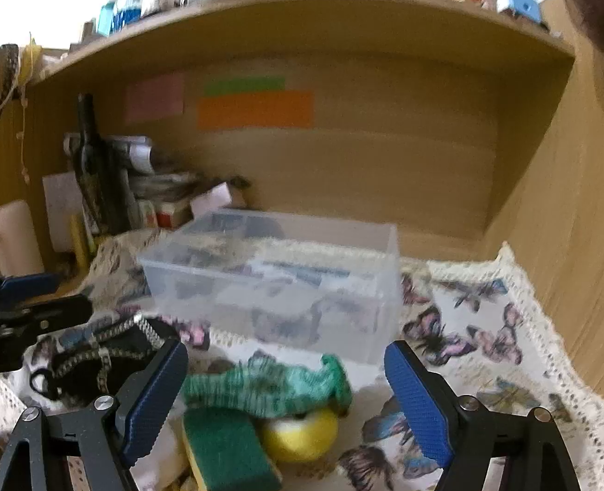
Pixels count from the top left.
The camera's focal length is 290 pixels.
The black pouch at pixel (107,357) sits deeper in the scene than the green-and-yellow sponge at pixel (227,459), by 4.9 cm.
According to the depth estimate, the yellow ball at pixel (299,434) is 13.7 cm from the camera.
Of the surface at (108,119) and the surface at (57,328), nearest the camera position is the surface at (57,328).
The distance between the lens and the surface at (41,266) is 32.4 cm.
